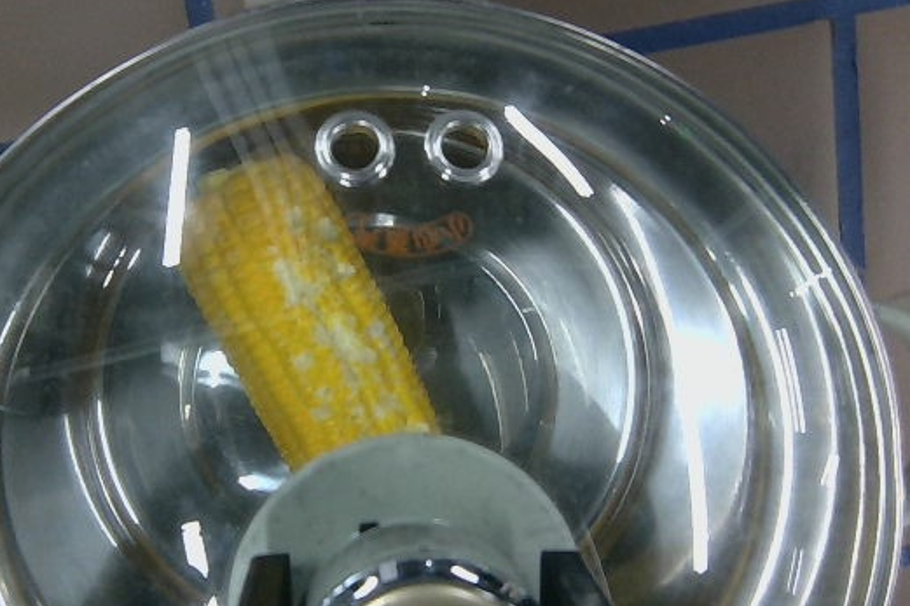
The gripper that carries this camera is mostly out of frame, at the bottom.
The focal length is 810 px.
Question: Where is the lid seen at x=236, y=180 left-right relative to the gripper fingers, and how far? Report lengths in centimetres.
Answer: 4.5 cm to the left, more or less.

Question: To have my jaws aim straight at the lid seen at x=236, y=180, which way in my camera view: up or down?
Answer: Up, in the image.

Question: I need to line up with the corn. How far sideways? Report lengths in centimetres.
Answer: 3.5 cm to the left, more or less.

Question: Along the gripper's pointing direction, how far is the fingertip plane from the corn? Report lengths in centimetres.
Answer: 7.3 cm ahead.

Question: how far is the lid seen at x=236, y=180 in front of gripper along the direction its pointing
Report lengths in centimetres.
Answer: 7.2 cm ahead.

